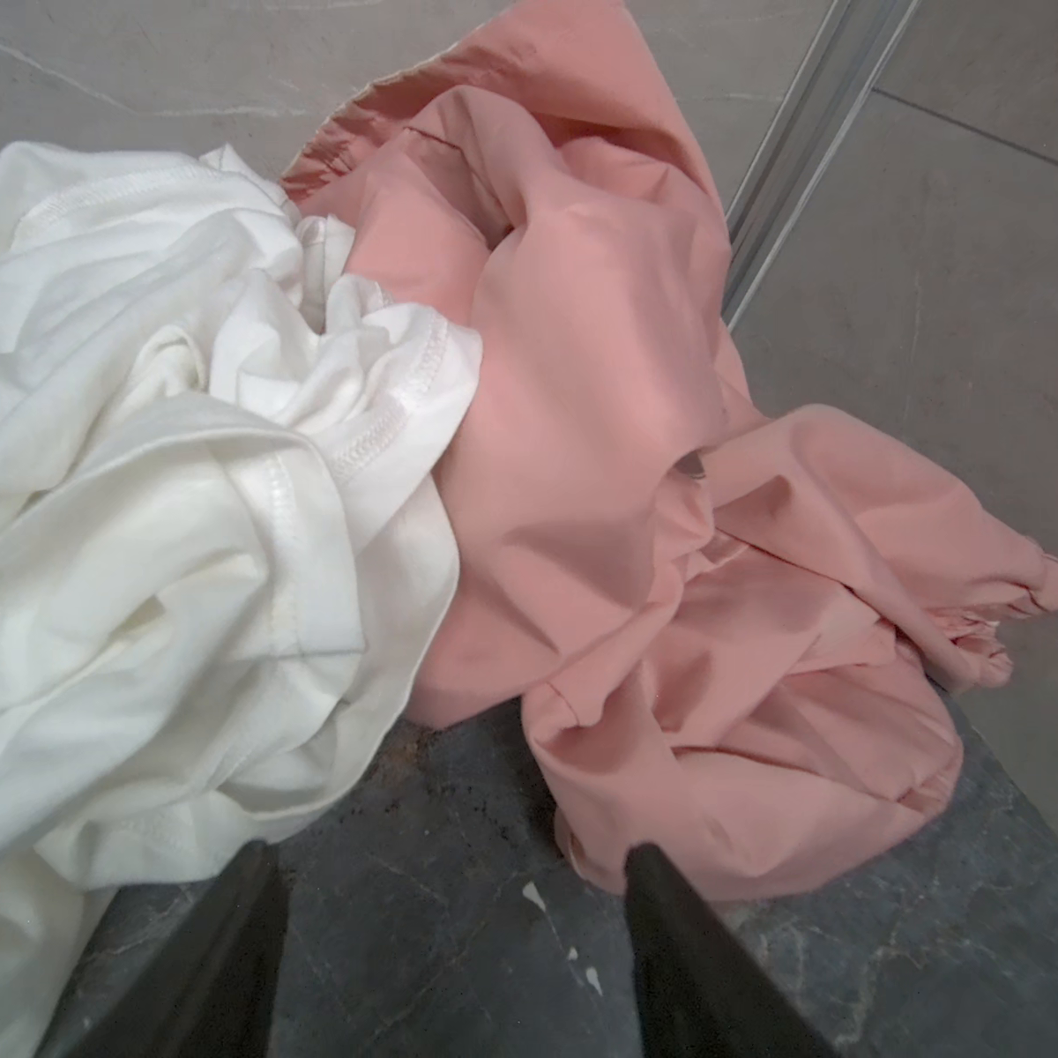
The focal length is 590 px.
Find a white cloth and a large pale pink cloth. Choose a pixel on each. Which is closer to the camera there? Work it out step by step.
White cloth: at (76, 659), depth ≈ 12.3 cm
Large pale pink cloth: at (723, 570), depth ≈ 23.7 cm
Depths: 12.3 < 23.7
Closer: white cloth
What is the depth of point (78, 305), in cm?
19.4
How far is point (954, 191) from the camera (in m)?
0.35
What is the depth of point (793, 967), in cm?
18.1
